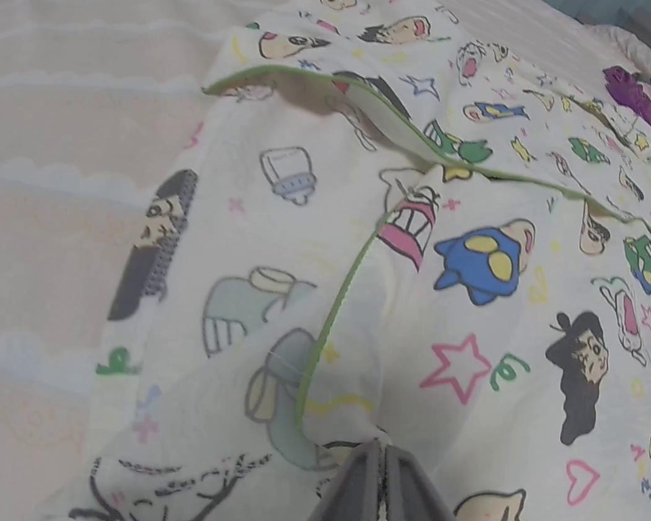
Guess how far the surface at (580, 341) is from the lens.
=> 12.2 cm.
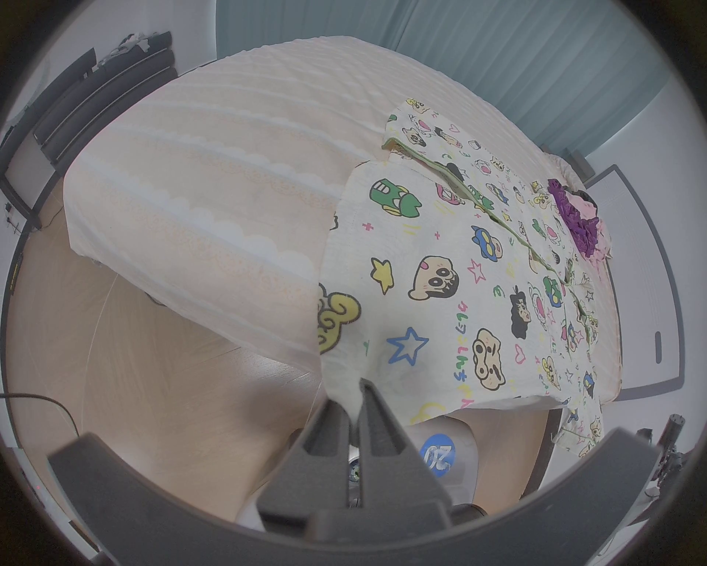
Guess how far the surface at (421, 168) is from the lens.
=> 20.3 cm.
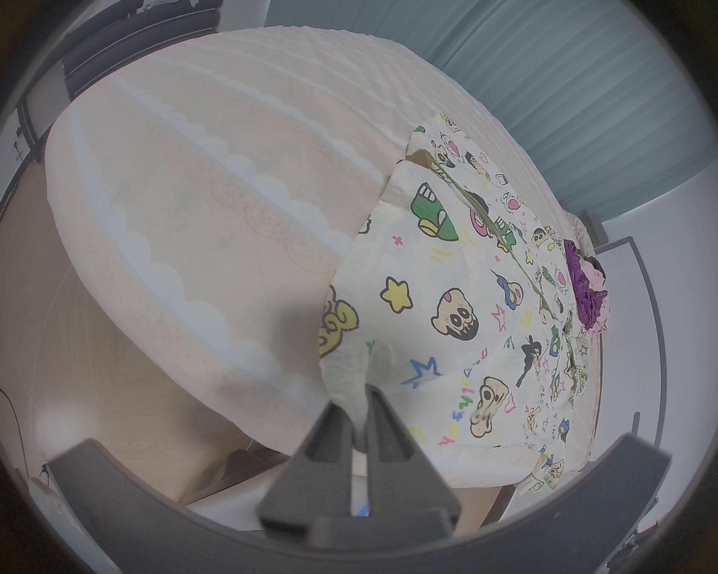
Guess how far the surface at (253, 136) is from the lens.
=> 10.8 cm.
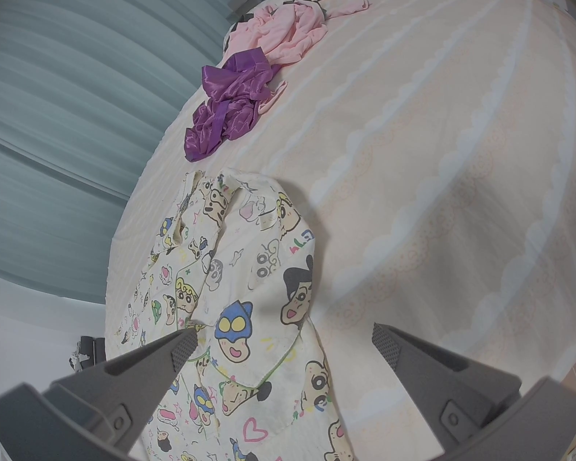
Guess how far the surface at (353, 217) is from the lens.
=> 14.2 cm.
